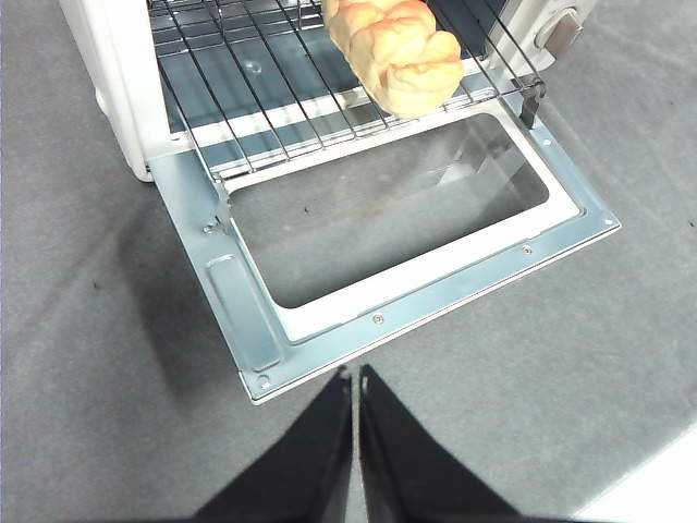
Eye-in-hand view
What's the depth to the bread near <399, 49>? Tell me briefly.
About 29.1 centimetres.

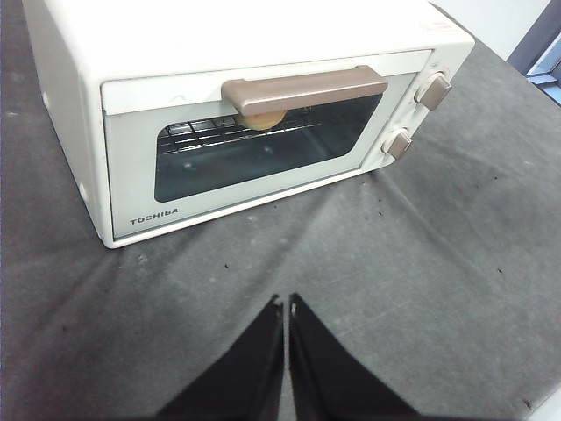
What's the depth to the oven near <246, 115>? Tell me briefly.
About 26.8 centimetres.

